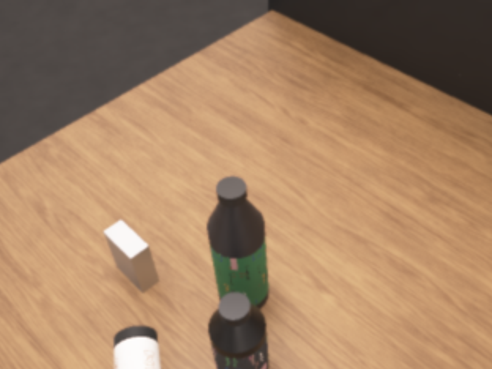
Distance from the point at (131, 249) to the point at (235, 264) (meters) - 0.134m
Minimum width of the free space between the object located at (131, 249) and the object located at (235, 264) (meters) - 0.076m
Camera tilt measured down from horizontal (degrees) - 47°
